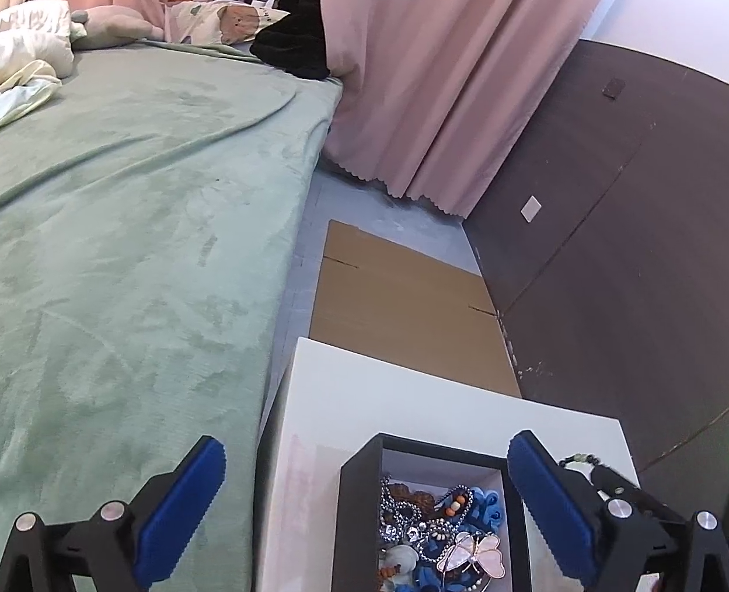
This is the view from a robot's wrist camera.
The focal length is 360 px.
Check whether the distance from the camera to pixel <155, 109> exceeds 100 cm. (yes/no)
No
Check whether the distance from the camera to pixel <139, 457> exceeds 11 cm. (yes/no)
Yes
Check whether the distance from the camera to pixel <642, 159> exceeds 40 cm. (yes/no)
Yes
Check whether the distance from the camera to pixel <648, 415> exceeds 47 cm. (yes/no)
Yes
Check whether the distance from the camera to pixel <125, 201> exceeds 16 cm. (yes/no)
Yes
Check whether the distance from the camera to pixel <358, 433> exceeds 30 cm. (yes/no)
No
